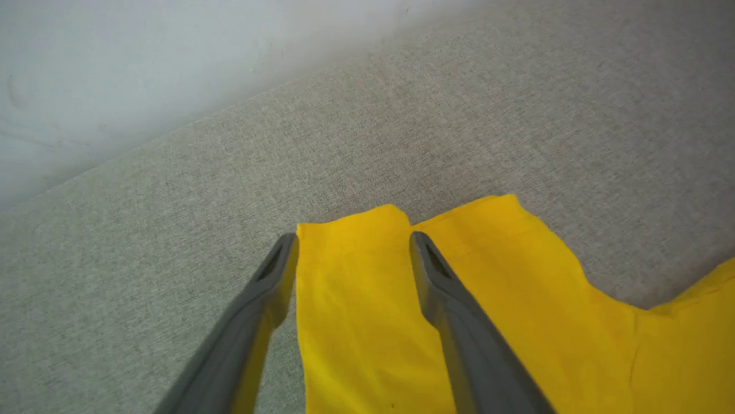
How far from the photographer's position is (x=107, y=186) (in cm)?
17.5

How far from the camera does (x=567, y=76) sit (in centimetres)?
19.1

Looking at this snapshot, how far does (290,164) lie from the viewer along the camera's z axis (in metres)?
0.172

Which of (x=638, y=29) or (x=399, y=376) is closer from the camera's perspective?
(x=399, y=376)

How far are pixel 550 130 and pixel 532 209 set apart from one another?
58 millimetres

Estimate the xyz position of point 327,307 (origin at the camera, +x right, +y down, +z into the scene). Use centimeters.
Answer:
(-1.8, 5.2, 13.7)

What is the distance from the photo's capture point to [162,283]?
0.474 ft

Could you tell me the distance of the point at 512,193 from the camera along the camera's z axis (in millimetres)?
155

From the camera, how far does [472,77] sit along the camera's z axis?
0.195m

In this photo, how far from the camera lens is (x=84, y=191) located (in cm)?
17.5

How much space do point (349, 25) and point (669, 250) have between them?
0.300 metres

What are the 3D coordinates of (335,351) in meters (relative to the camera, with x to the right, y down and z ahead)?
(-0.014, 0.069, 0.130)

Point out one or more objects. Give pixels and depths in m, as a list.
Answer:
- sleeve [355,299]: 0.139 m
- pale wall [86,69]: 0.223 m

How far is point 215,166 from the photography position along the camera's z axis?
17.6 cm

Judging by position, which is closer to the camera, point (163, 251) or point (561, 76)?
point (163, 251)

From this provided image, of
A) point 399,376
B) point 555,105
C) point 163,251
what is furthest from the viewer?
point 555,105

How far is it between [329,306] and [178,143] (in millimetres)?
149
